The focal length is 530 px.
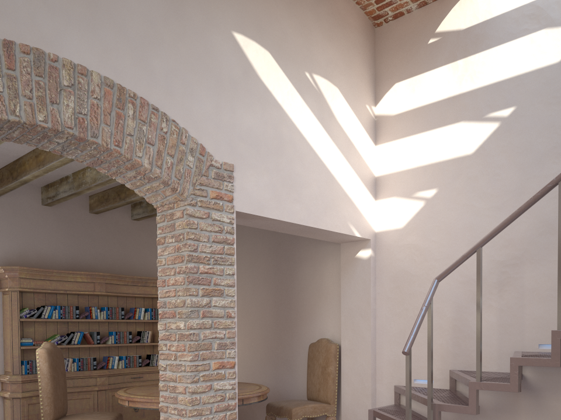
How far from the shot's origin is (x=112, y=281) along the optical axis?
613 cm

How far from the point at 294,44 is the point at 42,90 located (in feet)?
7.70

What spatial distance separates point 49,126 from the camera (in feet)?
10.7

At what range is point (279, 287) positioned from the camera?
20.8ft

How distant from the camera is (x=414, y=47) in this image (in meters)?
5.57

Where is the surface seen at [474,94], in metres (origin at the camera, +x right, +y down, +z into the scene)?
(1.72, -0.99, 5.02)

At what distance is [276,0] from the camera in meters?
4.88

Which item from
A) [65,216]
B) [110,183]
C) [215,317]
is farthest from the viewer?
[65,216]

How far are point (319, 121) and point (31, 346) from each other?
143 inches

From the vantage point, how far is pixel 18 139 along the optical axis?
3.43 m

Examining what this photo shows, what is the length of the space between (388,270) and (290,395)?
1.95 metres

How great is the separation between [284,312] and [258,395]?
5.18 feet

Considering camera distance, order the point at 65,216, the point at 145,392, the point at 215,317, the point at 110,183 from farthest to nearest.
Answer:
the point at 65,216, the point at 110,183, the point at 145,392, the point at 215,317

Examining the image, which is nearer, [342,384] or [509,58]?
[509,58]

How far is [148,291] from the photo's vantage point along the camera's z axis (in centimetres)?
647

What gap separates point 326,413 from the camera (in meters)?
5.19

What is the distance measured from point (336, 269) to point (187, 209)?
7.86 ft

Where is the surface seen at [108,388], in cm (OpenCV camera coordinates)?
(-195, 198, 577)

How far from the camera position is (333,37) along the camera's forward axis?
5398mm

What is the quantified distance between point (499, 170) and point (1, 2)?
3732 mm

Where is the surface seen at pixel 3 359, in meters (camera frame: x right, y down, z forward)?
(-2.88, 1.53, 5.42)

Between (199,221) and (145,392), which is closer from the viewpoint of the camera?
(199,221)
